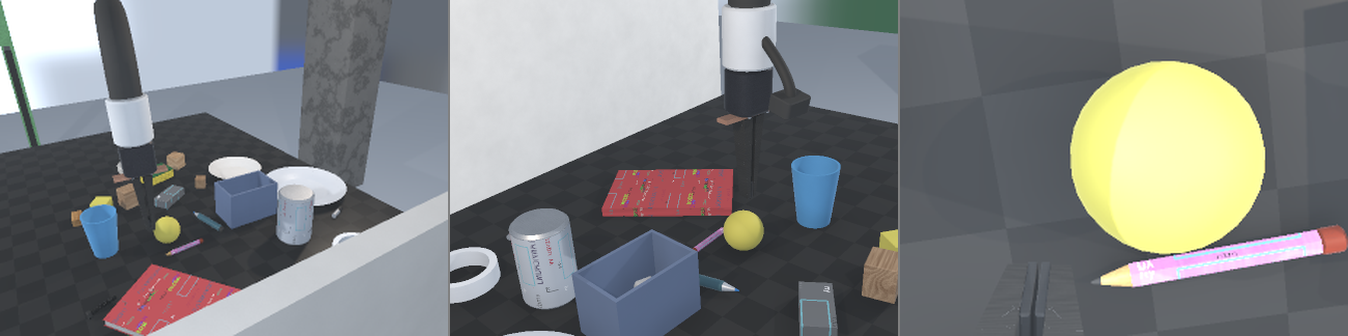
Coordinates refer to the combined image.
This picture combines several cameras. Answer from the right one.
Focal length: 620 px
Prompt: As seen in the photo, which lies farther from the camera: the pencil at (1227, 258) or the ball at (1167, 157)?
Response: the pencil

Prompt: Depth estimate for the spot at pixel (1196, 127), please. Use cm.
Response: 16.1 centimeters

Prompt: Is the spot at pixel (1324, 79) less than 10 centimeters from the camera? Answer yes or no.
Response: no

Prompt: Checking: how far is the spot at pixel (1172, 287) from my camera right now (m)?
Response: 0.232 meters

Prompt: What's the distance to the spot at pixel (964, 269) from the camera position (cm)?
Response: 22.3 centimeters

